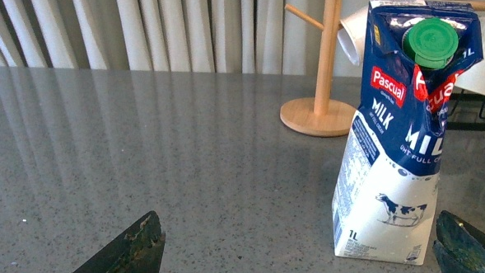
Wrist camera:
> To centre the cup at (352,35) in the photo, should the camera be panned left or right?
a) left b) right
b) right
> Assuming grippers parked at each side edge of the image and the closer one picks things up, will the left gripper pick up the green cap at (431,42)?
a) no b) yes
a) no
